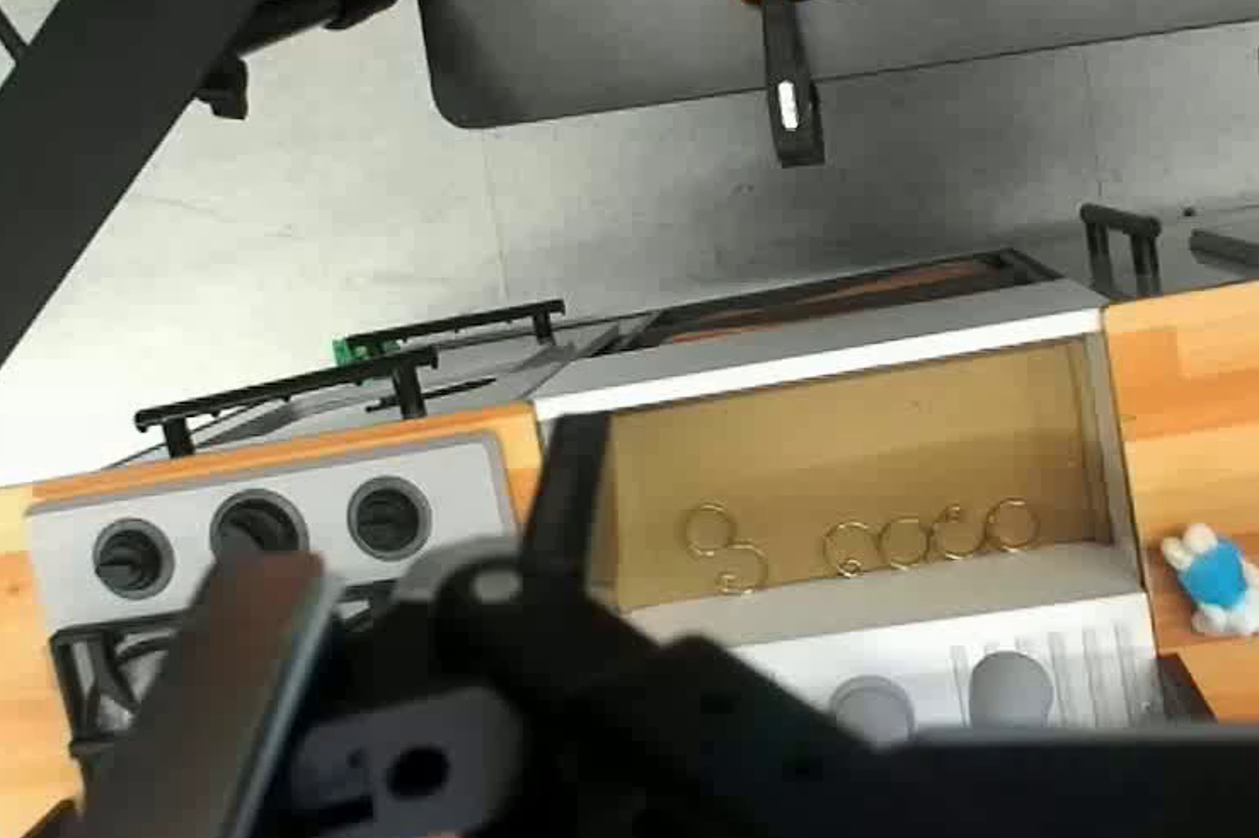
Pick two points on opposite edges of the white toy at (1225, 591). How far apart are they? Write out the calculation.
Physical span ≈ 6.5 cm
Edges: (1197, 523), (1244, 634)
Span in the image = √((1244 - 1197)² + (634 - 523)²) = 121 px
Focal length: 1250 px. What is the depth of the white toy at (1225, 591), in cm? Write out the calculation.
Distance = focal length × physical span / span in the image = 1250 × 6.5 / 121 = 67.1 cm
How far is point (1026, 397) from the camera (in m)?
0.799
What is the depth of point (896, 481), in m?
0.816
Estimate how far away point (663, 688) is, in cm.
9.2
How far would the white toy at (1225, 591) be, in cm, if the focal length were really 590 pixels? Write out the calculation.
Distance = focal length × physical span / span in the image = 590 × 6.5 / 121 = 31.7 cm
